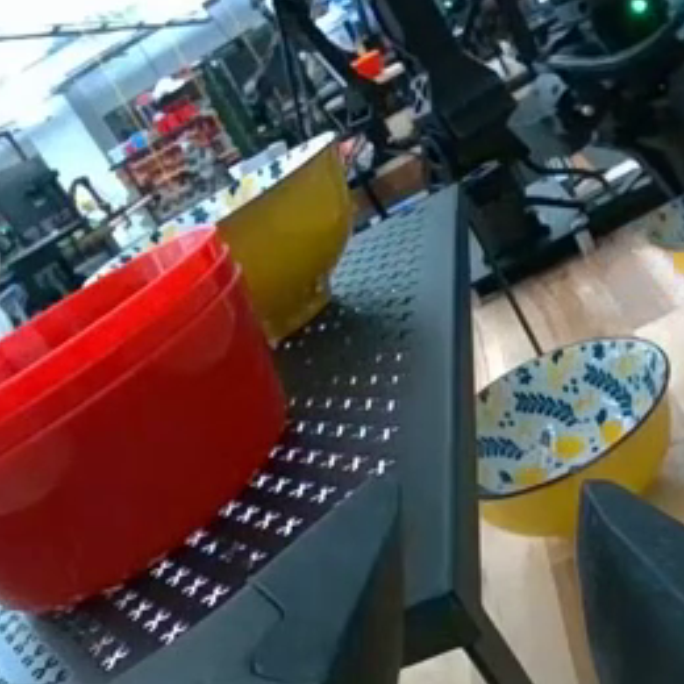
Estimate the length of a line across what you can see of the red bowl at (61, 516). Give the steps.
Physical size ~ 3.7 cm
Edges: (64, 417), (155, 556)
Apparent size = sqrt((155 - 64)**2 + (556 - 417)**2) = 166 px
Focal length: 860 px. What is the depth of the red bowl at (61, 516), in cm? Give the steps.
Distance = focal length * physical size / apparent size = 860 * 3.7 / 166 = 19.2 cm
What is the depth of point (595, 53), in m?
0.469
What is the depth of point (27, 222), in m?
3.935
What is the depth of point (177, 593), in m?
0.172
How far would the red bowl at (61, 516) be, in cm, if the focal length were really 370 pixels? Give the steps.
Distance = focal length * physical size / apparent size = 370 * 3.7 / 166 = 8.2 cm
